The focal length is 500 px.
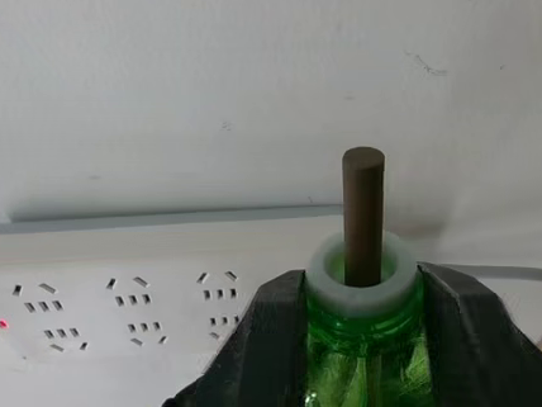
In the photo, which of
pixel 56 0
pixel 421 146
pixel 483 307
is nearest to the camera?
pixel 483 307

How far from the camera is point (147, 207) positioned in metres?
0.244

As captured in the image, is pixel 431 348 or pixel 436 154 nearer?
pixel 431 348

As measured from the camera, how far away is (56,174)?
0.228 metres

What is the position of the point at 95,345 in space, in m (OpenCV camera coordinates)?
(-0.093, 0.076, 0.270)

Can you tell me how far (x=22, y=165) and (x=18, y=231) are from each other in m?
0.029

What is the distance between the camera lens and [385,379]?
92mm

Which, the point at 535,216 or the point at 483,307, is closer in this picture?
the point at 483,307

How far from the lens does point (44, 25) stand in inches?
6.97

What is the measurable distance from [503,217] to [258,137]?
0.140 metres

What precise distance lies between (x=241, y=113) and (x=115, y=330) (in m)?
0.137

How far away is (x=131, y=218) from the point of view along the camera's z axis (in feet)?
0.768

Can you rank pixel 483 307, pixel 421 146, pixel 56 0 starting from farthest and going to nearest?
pixel 421 146, pixel 56 0, pixel 483 307

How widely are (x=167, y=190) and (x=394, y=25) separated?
12.3 centimetres

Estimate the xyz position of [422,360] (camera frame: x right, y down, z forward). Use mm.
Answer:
(30, 31, 93)

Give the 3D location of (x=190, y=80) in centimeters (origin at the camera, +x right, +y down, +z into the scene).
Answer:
(-3.0, -4.6, 19.3)

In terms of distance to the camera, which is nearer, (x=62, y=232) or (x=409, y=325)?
(x=409, y=325)

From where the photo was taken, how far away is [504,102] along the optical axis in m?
0.201

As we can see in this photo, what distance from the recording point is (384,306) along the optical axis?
86 mm

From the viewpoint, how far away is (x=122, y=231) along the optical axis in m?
0.228

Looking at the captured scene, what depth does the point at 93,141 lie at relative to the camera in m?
0.214

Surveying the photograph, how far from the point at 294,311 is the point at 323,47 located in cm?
13.1

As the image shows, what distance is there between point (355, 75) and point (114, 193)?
122mm
